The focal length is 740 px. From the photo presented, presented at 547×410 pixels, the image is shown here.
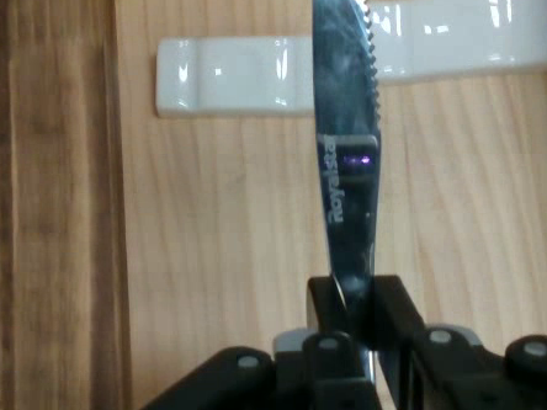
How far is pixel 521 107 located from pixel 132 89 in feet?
0.759

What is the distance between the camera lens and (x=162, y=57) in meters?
0.448

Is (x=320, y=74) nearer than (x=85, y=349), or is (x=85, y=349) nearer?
(x=320, y=74)

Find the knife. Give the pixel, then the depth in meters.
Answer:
[346,122], 0.185 meters

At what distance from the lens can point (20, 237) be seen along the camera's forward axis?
0.341 metres

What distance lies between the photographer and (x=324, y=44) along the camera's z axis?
7.09 inches

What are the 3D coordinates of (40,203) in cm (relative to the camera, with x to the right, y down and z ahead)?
(-10.9, -0.1, 34.3)

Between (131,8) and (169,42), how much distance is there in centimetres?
5.1

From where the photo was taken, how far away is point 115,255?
0.336 m

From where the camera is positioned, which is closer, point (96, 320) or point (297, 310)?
point (96, 320)

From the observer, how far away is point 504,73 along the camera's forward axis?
17.14 inches

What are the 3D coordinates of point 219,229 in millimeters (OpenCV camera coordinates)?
(-32, 15, 442)

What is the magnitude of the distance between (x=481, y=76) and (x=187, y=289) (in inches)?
8.26

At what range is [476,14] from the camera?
432 mm

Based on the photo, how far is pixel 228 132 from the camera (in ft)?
1.485

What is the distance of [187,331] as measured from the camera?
434mm

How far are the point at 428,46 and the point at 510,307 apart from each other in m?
0.153

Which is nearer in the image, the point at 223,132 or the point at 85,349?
the point at 85,349
